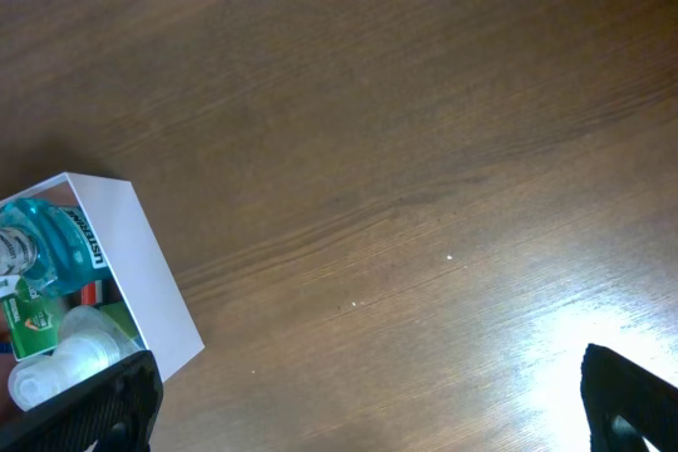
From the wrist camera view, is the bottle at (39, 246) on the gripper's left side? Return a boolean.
true
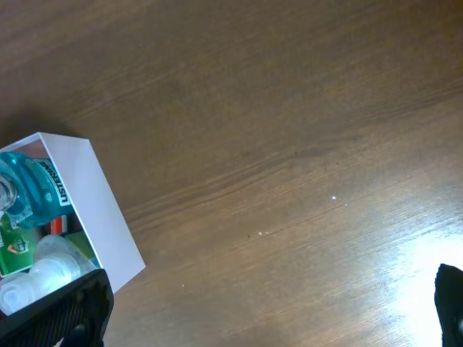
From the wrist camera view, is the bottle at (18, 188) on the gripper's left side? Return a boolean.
true
